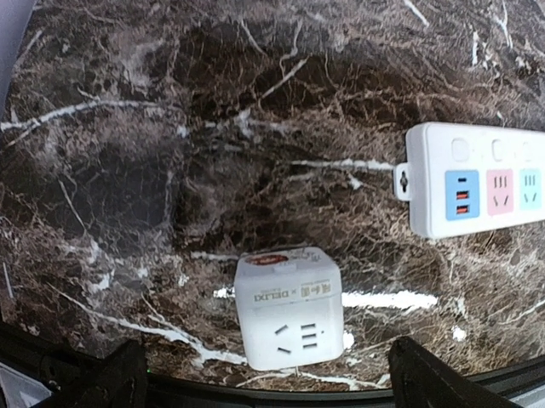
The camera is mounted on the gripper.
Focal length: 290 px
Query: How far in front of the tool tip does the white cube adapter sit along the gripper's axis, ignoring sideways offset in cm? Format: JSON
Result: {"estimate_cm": 4.6}
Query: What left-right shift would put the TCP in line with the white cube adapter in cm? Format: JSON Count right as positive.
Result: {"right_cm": 1.0}
